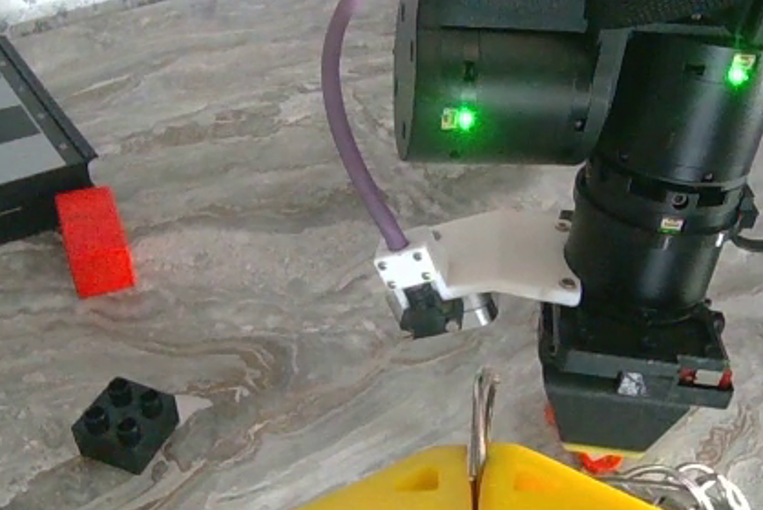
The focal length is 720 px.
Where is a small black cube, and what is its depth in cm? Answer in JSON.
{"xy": [121, 430], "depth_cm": 31.0}
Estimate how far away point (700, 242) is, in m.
0.25
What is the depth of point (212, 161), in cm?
49.9
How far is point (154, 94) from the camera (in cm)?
55.8
